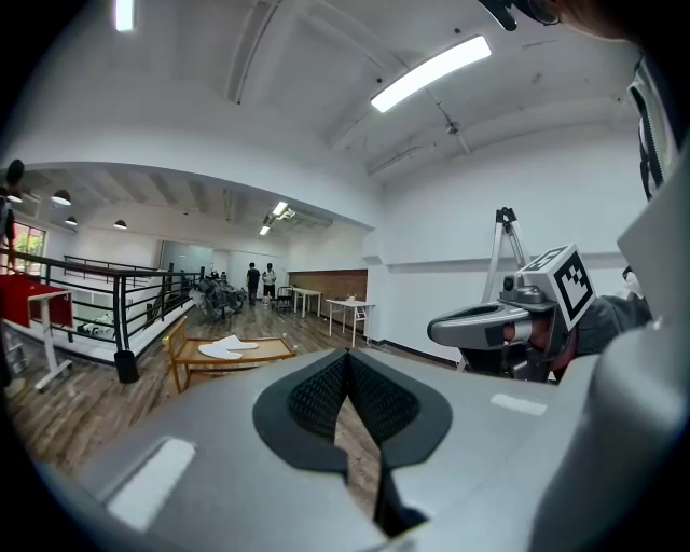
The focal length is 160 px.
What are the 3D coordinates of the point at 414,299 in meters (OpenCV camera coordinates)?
(1.075, 0.454, 2.477)

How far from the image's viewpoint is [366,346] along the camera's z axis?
2.67m

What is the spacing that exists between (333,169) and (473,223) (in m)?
2.18

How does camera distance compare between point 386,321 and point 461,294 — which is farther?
point 386,321

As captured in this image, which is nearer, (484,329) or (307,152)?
(484,329)

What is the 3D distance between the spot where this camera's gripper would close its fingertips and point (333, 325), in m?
4.08

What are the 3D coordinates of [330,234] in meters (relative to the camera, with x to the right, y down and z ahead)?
(-0.489, -1.047, 4.557)

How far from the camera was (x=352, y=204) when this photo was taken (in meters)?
2.53

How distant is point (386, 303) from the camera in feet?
9.22

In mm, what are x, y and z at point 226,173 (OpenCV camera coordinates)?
(-1374, -1119, 1431)

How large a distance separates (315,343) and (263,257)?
15.525 ft

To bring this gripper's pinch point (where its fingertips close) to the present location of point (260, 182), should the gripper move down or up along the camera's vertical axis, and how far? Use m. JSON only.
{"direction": "up", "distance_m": 1.119}

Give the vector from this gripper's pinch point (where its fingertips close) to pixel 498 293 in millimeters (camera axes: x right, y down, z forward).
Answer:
(1772, 217, 1387)

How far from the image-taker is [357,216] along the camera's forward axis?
2589 millimetres

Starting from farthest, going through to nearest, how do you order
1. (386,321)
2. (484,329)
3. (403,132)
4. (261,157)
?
(386,321), (403,132), (261,157), (484,329)

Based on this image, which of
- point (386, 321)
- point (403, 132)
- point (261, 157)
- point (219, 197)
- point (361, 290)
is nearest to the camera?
point (261, 157)

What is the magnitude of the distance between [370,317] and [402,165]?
2.81 m

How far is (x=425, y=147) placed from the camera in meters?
1.89

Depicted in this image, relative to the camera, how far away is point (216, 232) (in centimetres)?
518.5

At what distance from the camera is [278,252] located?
6319 mm

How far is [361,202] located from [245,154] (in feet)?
6.18

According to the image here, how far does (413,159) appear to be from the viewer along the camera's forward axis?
7.394 ft

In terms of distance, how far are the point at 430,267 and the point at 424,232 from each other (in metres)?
0.56

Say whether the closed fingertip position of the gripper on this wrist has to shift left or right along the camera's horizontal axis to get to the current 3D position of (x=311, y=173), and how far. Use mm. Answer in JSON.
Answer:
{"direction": "left", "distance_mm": 531}

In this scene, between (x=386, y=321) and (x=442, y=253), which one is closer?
(x=442, y=253)

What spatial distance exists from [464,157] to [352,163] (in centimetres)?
181.5

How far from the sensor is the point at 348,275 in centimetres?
390.5
